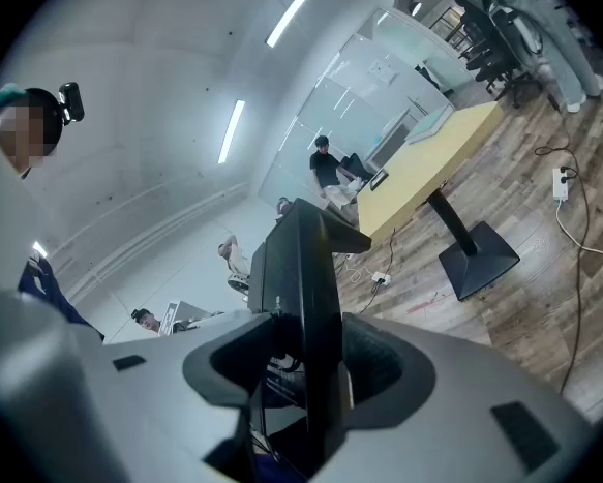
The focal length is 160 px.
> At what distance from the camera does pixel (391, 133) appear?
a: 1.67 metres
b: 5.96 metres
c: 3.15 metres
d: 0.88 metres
a
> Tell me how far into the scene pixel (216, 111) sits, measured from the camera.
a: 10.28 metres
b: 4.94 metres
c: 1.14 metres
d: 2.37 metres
d
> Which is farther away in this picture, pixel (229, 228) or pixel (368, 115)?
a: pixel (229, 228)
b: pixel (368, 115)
a
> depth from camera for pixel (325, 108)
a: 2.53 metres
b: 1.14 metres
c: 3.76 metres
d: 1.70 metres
a
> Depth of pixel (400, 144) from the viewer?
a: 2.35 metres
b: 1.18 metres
a
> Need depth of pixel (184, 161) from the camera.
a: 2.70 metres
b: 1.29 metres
a
